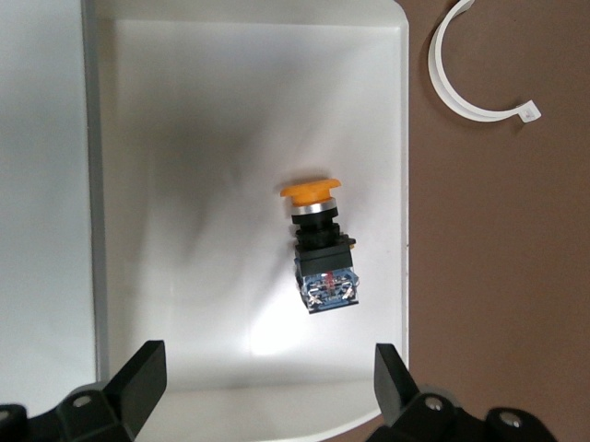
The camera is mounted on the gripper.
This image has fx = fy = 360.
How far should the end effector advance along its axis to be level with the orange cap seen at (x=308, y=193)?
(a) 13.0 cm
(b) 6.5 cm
b
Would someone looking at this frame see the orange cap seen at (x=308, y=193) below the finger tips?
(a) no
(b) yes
a
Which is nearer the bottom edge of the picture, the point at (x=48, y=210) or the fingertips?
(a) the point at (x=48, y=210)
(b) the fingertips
b
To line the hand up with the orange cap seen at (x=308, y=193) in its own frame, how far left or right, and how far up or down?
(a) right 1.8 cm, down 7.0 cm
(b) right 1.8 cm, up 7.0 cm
b
